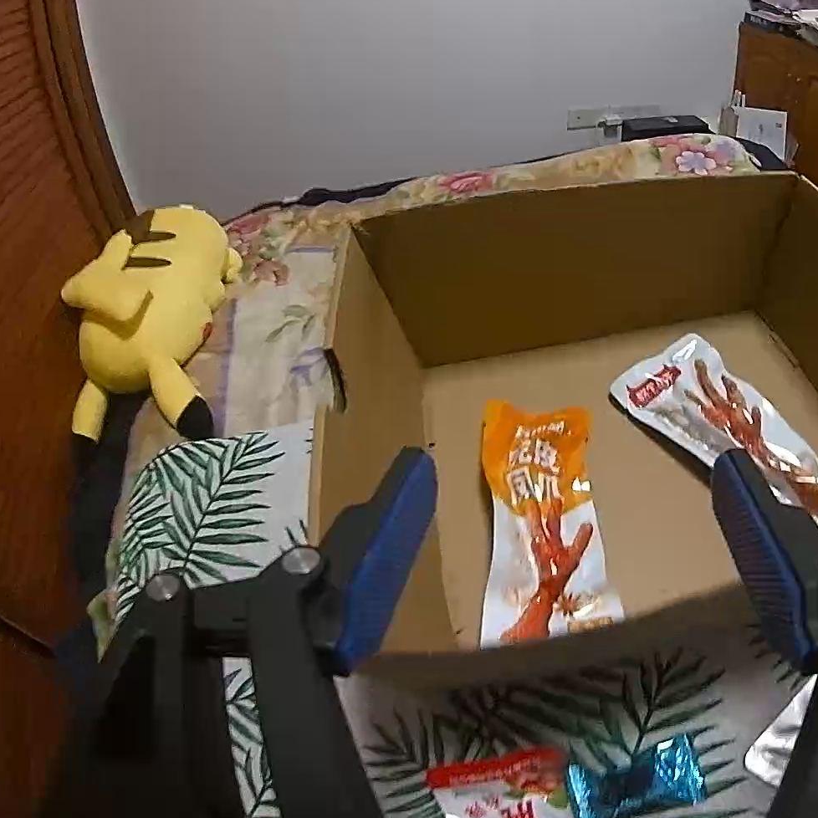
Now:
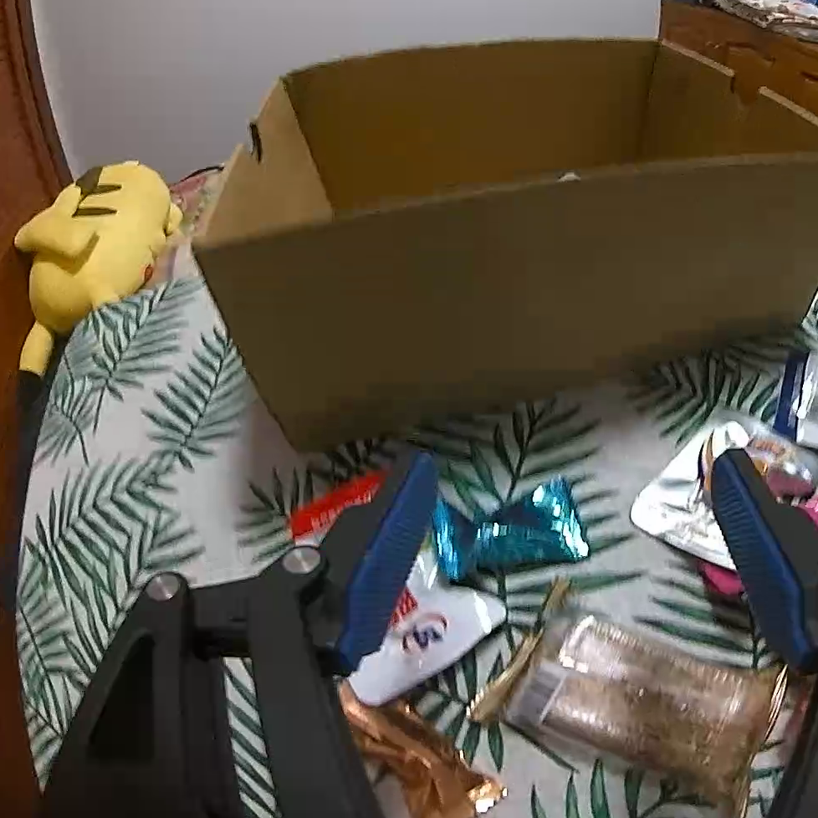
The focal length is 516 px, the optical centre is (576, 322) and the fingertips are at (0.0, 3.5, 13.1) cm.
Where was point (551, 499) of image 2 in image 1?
[675, 753]
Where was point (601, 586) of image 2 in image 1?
out of view
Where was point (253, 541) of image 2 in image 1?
[385, 778]
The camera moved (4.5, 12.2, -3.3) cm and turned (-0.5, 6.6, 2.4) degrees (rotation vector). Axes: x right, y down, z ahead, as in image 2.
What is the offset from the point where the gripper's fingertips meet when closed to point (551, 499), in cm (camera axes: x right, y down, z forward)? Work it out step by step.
In image 1: (675, 753)
Lens distortion: too large to triangulate
Estimated depth ≈ 20.9 cm
Right of the camera ≈ -1.0 cm
Down from the camera ≈ 7.5 cm
Offset = (right, down, depth) − fingertips = (-1.0, 7.5, 20.9) − (0.0, 3.5, 13.1) = (-1.0, 4.0, 7.8) cm
Between the fingers? no
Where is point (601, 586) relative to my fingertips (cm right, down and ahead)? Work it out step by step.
In image 1: out of view, so can't triangulate
Estimated depth ≈ 18.8 cm
Right of the camera ≈ 1.0 cm
Down from the camera ≈ 10.6 cm
Offset = (right, down, depth) − fingertips = (1.0, 10.6, 18.8) − (0.0, 3.5, 13.1) = (1.0, 7.1, 5.7) cm
Between the fingers? no
